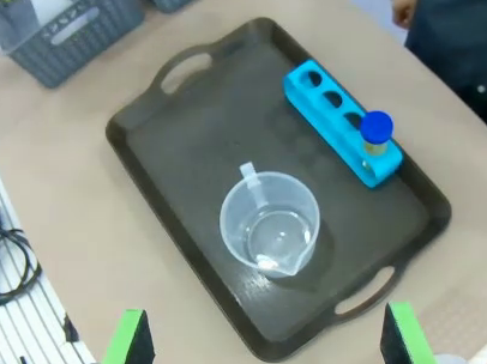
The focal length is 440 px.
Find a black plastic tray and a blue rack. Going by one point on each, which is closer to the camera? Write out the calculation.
Black plastic tray: at (181, 141), depth ≈ 57.7 cm
Blue rack: at (320, 99), depth ≈ 50.8 cm
Depths: 50.8 < 57.7
Closer: blue rack
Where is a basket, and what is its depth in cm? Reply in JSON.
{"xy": [56, 49], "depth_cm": 58.0}
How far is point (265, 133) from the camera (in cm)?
56.4
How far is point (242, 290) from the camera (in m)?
0.51
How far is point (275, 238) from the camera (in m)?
0.52
